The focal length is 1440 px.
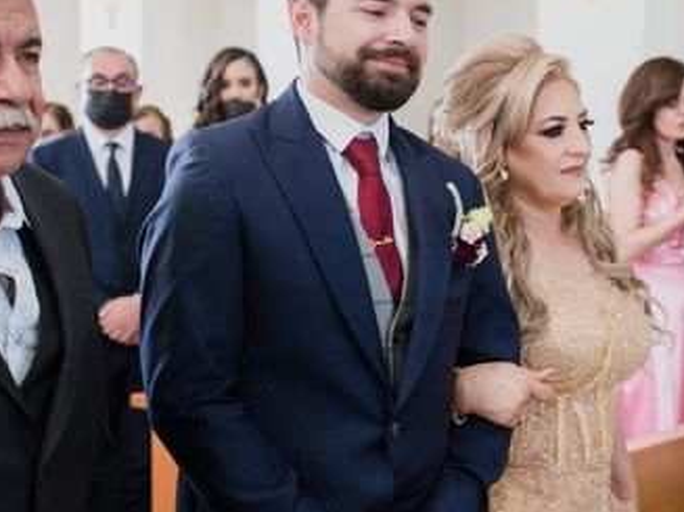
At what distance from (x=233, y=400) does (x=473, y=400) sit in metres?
0.47

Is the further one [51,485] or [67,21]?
[67,21]

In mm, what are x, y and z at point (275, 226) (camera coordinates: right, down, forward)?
(-101, -44, 2161)

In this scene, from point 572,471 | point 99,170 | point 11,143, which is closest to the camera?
point 11,143

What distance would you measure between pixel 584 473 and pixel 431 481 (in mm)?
570

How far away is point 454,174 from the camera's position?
2448 millimetres

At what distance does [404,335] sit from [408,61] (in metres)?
0.43

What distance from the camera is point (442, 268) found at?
7.44ft

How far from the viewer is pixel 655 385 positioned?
494cm

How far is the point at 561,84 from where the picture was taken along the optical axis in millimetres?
2828

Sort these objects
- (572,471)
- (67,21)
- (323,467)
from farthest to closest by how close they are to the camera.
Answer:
(67,21) → (572,471) → (323,467)

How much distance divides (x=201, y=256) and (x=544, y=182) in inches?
36.0

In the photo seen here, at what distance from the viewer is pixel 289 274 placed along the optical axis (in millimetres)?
2146

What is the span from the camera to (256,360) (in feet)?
7.14

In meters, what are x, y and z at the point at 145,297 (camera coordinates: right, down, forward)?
(-0.30, 0.06, 2.23)

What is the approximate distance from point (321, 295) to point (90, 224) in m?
2.75

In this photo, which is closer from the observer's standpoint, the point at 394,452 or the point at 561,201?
the point at 394,452

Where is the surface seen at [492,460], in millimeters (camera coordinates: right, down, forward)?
(248, 338, 2377)

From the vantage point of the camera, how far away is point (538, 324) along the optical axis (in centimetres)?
275

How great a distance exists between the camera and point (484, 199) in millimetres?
2470

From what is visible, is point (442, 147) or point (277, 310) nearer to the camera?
point (277, 310)

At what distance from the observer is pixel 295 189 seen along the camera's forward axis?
219 centimetres

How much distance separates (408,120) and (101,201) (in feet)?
21.0
